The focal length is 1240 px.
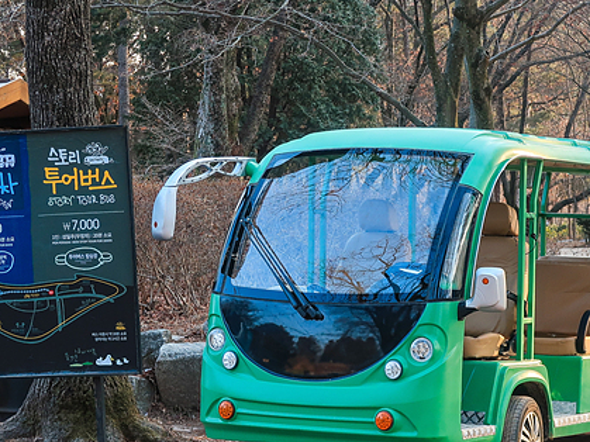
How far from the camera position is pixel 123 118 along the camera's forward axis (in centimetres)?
1803

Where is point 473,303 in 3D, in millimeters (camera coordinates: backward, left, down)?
(-7667, -1116, 514)

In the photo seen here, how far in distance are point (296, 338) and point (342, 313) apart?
0.36m

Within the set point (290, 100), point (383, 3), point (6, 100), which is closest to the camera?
point (6, 100)

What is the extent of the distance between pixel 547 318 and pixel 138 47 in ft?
79.6

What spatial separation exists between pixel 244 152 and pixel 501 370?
22.9 m

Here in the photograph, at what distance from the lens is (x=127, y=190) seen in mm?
8803

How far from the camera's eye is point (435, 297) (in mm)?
7708

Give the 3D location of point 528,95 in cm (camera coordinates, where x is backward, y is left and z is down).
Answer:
(-4866, -927, -500)

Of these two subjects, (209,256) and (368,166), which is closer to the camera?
(368,166)

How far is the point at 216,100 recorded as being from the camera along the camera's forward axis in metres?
26.4

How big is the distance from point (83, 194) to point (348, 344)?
2.33 metres

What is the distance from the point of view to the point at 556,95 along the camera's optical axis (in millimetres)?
47269

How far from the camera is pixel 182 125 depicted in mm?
29032

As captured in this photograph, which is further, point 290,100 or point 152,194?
point 290,100

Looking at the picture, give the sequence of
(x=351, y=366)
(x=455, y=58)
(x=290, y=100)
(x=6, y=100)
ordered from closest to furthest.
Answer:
1. (x=351, y=366)
2. (x=6, y=100)
3. (x=455, y=58)
4. (x=290, y=100)

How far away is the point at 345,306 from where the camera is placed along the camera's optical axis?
7868 millimetres

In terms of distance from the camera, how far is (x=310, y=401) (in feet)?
25.6

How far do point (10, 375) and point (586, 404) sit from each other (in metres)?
4.10

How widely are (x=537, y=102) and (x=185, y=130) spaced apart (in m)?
21.1

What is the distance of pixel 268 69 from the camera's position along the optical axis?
3036cm

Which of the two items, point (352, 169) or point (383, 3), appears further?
point (383, 3)

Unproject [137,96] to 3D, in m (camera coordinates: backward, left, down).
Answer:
(-32.38, 4.07, -3.23)
